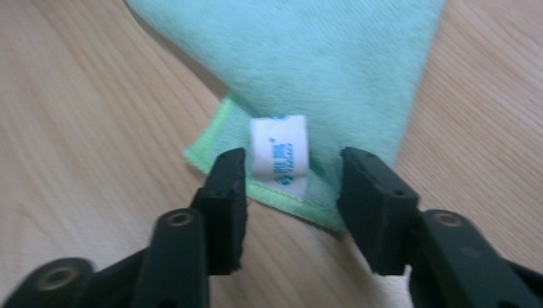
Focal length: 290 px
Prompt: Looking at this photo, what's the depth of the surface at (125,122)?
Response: Approximately 13.9 cm

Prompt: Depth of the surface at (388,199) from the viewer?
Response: Approximately 6.9 cm

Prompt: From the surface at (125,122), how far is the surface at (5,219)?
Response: Approximately 6.6 cm

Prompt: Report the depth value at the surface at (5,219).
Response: Approximately 12.6 cm

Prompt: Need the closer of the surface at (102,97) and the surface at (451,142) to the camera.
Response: The surface at (451,142)

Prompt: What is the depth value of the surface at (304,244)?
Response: Approximately 11.2 cm

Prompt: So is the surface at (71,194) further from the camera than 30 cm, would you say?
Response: No

